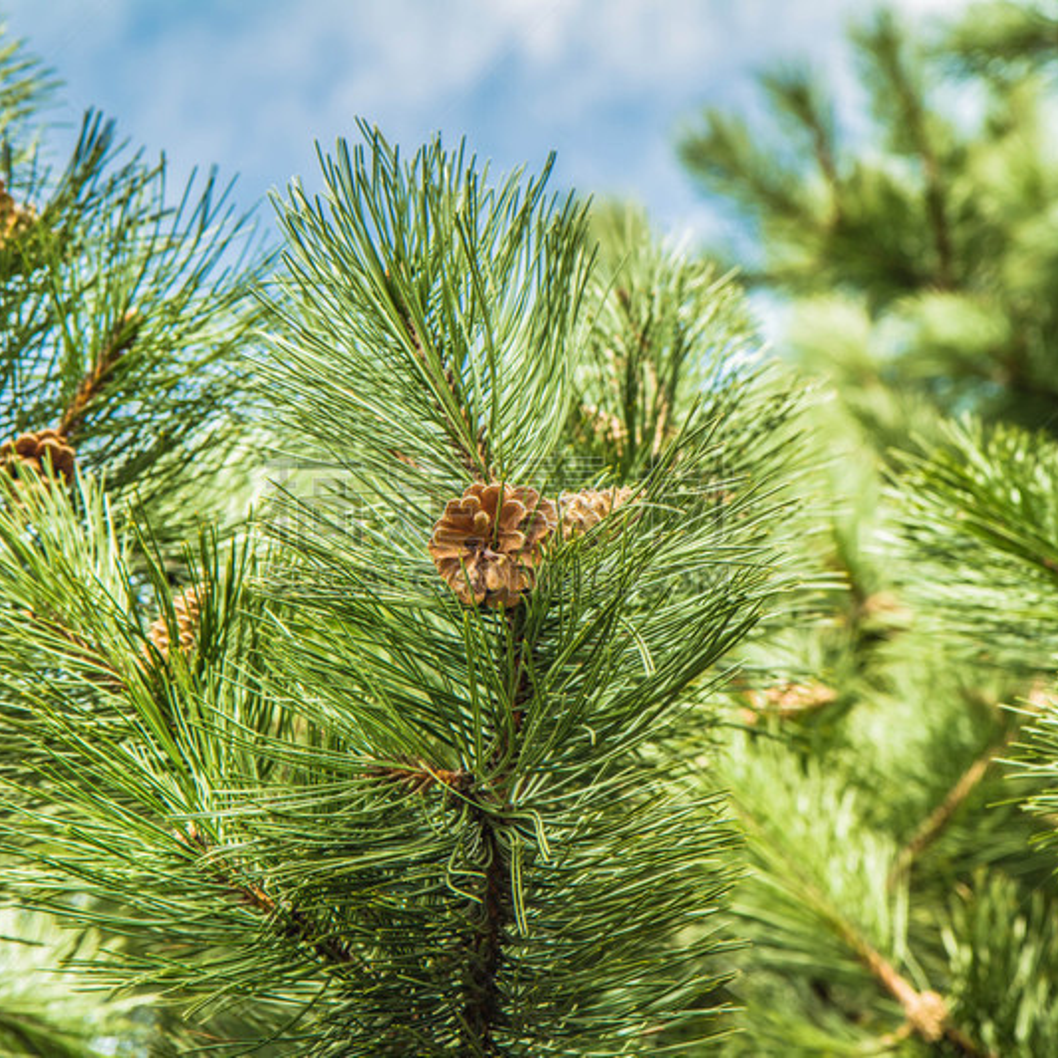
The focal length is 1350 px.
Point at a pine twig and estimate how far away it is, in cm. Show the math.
Location: (495, 862)
Opposite edges: (479, 1053), (519, 604)
Size in the image = sqrt((519 - 479)**2 + (1053 - 604)**2) = 451 px
Real size ~ 18.5 cm
Depth = focal length * real size / size in the image = 1350 * 18.5 / 451 = 55.4 cm
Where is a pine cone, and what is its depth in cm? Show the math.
Location: (493, 542)
Opposite edges: (455, 594), (530, 489)
Size in the image = sqrt((530 - 455)**2 + (594 - 489)**2) = 129 px
Real size ~ 5.1 cm
Depth = focal length * real size / size in the image = 1350 * 5.1 / 129 = 53.4 cm
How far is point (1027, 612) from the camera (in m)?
0.757
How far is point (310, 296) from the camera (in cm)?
58.1
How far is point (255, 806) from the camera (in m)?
0.508
